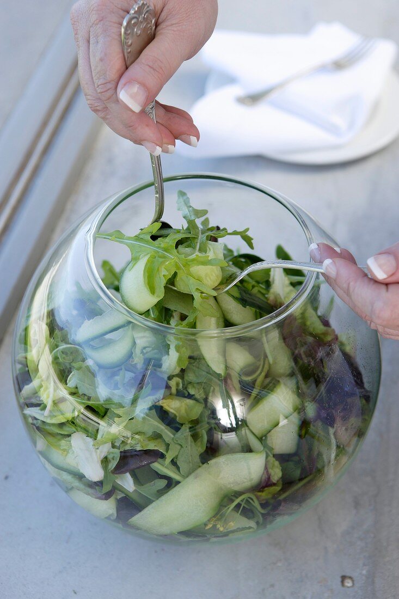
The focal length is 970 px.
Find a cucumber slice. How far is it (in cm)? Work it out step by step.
Location: (201, 493)
Edge pixels: (141, 529), (265, 456)
Span in pixels = sqrt((265 - 141)^2 + (529 - 456)^2) = 144 px
Actual span ≈ 9.5 cm
Depth = focal length * actual span / span in pixels = 970 * 9.5 / 144 = 64.0 cm
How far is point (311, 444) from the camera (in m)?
0.656
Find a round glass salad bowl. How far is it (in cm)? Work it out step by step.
Location: (188, 380)
Edge pixels: (17, 326), (367, 422)
Span in pixels = sqrt((367 - 17)^2 + (422 - 326)^2) = 363 px
Actual span ≈ 24.5 cm
Depth = focal length * actual span / span in pixels = 970 * 24.5 / 363 = 65.5 cm
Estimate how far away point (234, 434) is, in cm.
63.1
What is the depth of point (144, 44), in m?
0.688
